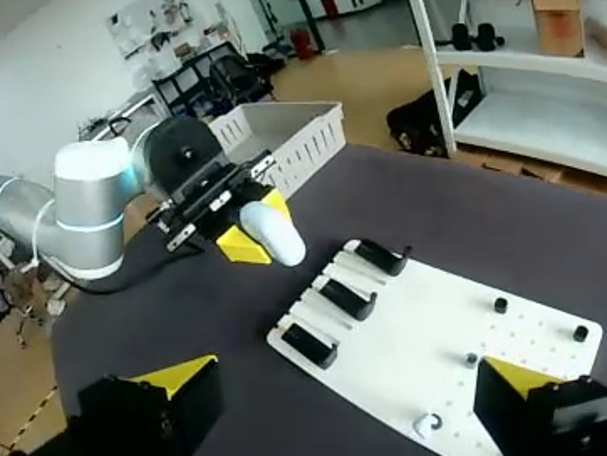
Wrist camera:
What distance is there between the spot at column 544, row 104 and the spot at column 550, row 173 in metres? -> roughly 0.46 m
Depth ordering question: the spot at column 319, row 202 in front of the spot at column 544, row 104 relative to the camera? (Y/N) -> Y
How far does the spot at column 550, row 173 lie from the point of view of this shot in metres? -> roughly 1.27 m
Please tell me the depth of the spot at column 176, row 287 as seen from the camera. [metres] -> roughly 0.52 m
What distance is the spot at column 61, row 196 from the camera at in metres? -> roughly 0.37 m
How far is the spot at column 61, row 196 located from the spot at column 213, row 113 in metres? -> roughly 3.39 m
